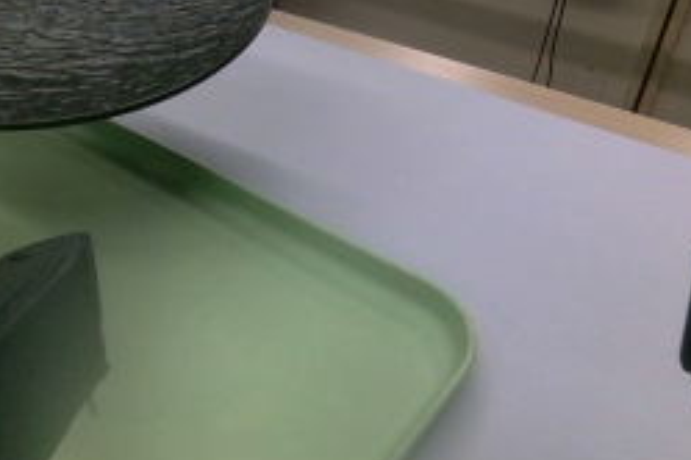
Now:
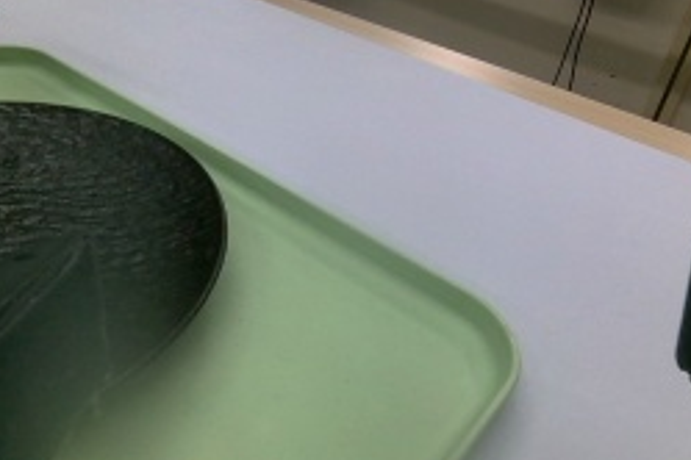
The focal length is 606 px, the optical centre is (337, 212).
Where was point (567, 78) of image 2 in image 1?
[545, 75]
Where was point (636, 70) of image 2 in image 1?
[613, 62]
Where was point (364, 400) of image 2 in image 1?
[324, 390]
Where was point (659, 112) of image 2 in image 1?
[637, 102]
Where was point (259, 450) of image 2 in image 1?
[218, 443]
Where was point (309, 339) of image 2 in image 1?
[270, 334]
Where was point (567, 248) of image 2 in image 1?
[528, 233]
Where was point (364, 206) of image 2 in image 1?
[328, 204]
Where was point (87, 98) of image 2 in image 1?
hidden
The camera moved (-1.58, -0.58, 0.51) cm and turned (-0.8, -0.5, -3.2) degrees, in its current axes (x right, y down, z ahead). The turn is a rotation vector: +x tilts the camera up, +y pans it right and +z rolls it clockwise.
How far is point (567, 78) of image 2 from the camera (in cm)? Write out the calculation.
Match in image 1: (545, 75)
Lens distortion: small
With the camera's turn undone = (545, 75) rotated by (0.8, 0.5, 3.2) degrees = (559, 78)
Parallax in x = 559 - 567 = -8 px, too small to triangulate
Depth by eye ≈ 148.4 cm
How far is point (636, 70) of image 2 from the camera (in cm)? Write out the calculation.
Match in image 1: (613, 62)
Lens distortion: small
With the camera's turn undone = (613, 62) rotated by (0.8, 0.5, 3.2) degrees = (629, 68)
Parallax in x = 629 - 636 = -7 px, too small to triangulate
Depth by eye ≈ 139.9 cm
